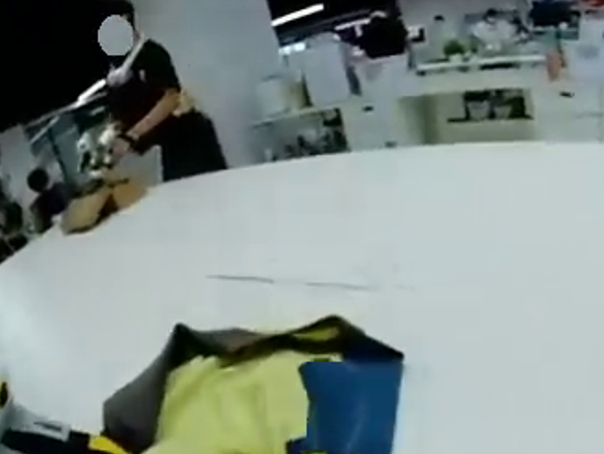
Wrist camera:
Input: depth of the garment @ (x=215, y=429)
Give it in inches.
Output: 11.3 in
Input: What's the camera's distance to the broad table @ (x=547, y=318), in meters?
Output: 0.298 m
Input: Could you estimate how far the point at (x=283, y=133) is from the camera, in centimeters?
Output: 311.9 cm
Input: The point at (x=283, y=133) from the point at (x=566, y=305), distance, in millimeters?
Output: 2963 mm
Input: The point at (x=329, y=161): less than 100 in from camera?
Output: yes
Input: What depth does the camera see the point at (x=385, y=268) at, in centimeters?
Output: 46.0 cm
